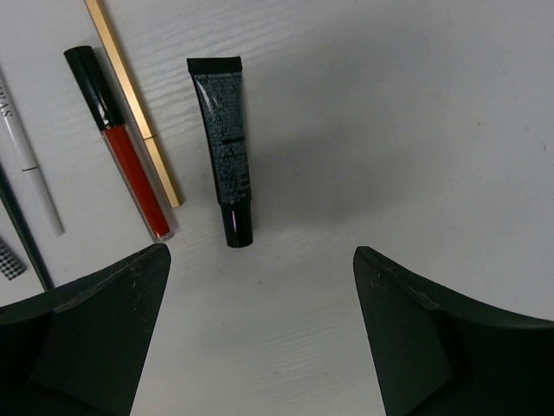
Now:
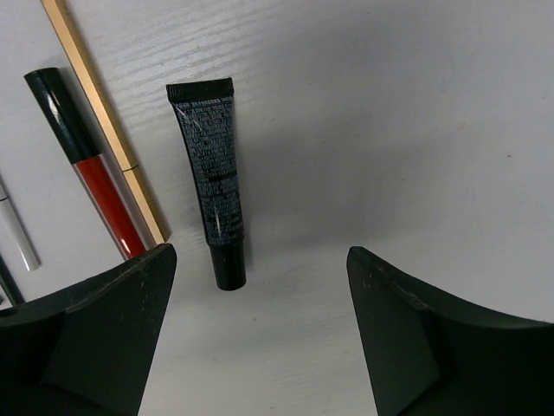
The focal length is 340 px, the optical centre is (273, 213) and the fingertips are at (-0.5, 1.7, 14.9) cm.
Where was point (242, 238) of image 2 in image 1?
[249, 198]
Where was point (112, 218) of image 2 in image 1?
[133, 182]
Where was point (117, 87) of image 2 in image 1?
[140, 66]
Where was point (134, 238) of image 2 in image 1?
[153, 202]
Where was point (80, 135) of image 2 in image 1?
[109, 105]
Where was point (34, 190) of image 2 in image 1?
[62, 159]
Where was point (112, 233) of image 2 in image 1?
[134, 195]
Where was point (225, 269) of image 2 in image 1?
[234, 227]
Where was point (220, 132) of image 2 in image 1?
[231, 101]
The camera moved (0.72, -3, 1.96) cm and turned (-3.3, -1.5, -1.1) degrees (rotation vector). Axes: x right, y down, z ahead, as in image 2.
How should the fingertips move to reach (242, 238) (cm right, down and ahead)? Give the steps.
Match in image 1: (249, 198)
Lens distortion: small
Corrected for the turn = (249, 198) rotated by (3.3, 1.5, 1.1) degrees = (258, 178)
Disparity in y = 178 - 238 = -60 px
Pixels from centre = 178 - 213 = -35 px
Depth = (focal length * move down - pixels from centre * move ahead) / disparity = (340 * (-3) - (-35) * 1.96) / (-60) = (-1020 - (-68.6)) / (-60) = -951.4 / (-60) = 15.9 cm
Right of the camera = (x - centre x) * depth / focal length = (242 - 273) * 15.9 / 340 = -1.4 cm
Down from the camera = (y - centre y) * depth / focal length = (238 - 213) * 15.9 / 340 = 1.2 cm
Offset = (right, down, depth) - fingertips = (-1.4, 1.2, 15.9) - (-0.5, 1.7, 14.9) = (-0.9, -0.5, 1.0) cm
Between the fingers? maybe
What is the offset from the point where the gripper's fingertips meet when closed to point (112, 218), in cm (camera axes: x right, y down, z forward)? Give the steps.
Match in image 1: (133, 182)
Lens distortion: small
Corrected for the turn = (133, 182) rotated by (3.3, 1.5, 1.1) degrees = (143, 160)
Disparity in y = 160 - 218 = -58 px
Pixels from centre = 160 - 213 = -53 px
Depth = (focal length * move down - pixels from centre * move ahead) / disparity = (340 * (-3) - (-53) * 1.96) / (-58) = (-1020 - (-103.88)) / (-58) = -916.12 / (-58) = 15.8 cm
Right of the camera = (x - centre x) * depth / focal length = (112 - 273) * 15.8 / 340 = -7.5 cm
Down from the camera = (y - centre y) * depth / focal length = (218 - 213) * 15.8 / 340 = 0.2 cm
Offset = (right, down, depth) - fingertips = (-7.5, 0.2, 15.8) - (-0.5, 1.7, 14.9) = (-7.0, -1.5, 0.9) cm
Between the fingers? no
